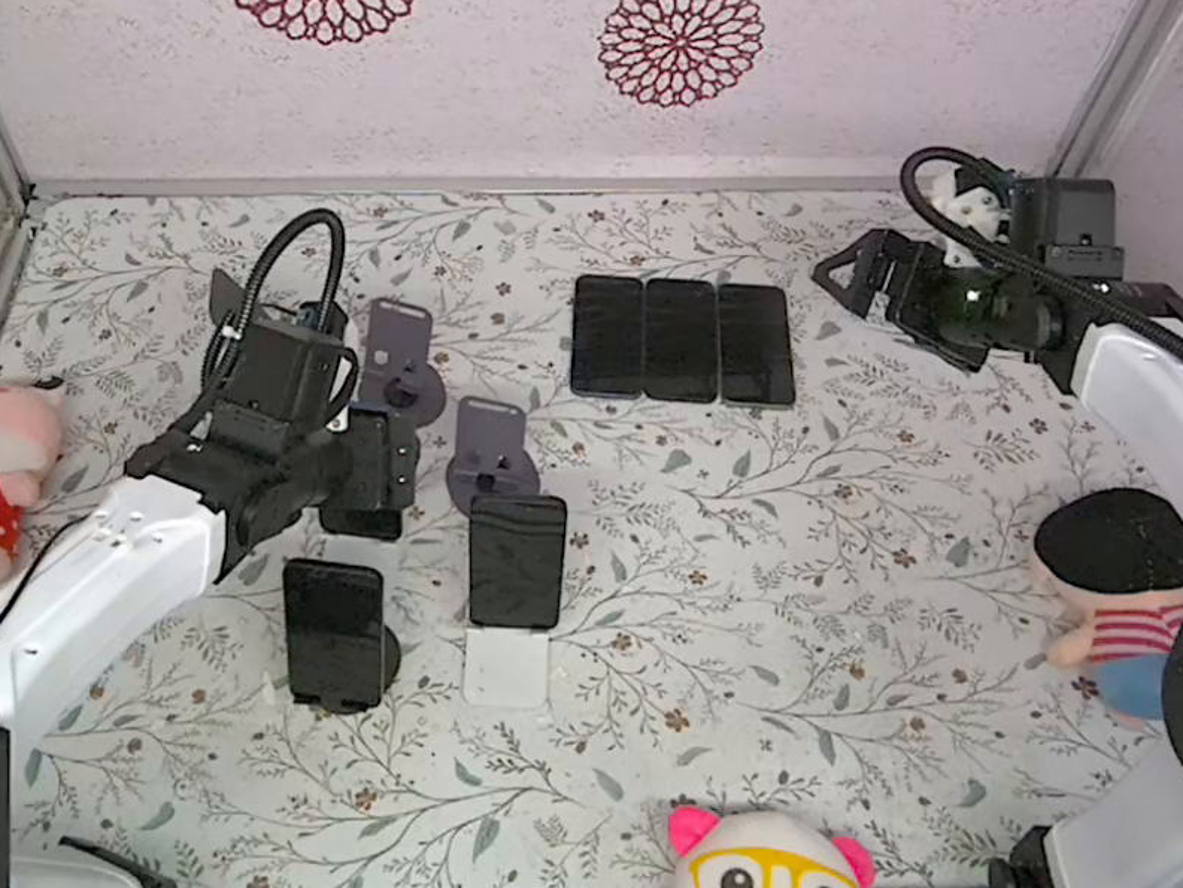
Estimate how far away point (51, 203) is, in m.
1.236
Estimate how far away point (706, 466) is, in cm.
102.1
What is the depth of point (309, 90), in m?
1.188
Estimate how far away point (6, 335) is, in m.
1.119
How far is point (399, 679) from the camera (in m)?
0.893
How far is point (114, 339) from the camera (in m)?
1.109
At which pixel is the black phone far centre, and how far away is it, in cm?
(610, 317), 113.0 cm
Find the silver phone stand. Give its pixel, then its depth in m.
(384, 555), 0.947 m
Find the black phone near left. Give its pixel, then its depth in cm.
(337, 648), 97.3 cm
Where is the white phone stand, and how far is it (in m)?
(503, 669), 0.892 m
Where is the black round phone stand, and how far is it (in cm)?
(390, 657), 90.1 cm
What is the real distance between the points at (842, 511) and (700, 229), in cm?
35.5
